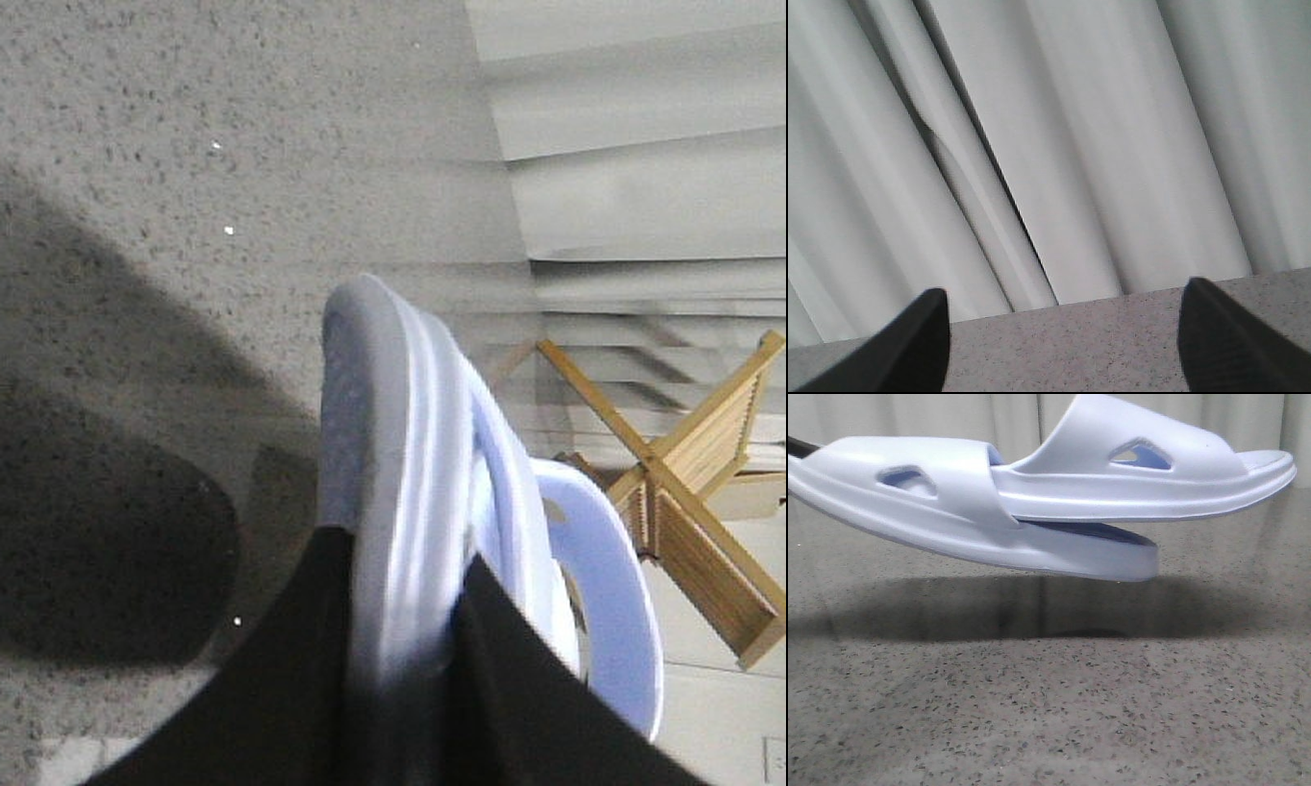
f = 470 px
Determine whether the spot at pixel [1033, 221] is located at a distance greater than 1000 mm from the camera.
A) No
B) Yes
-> A
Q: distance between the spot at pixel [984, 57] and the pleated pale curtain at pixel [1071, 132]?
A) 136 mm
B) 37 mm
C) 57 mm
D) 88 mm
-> A
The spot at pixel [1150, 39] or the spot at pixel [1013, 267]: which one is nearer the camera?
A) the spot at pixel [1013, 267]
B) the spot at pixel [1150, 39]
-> B
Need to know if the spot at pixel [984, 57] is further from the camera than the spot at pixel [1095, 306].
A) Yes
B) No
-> B
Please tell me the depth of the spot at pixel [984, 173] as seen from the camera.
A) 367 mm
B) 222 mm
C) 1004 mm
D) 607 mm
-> D
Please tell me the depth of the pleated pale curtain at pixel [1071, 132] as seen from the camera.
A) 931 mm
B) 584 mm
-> B
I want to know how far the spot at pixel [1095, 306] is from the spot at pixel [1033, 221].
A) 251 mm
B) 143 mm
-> B
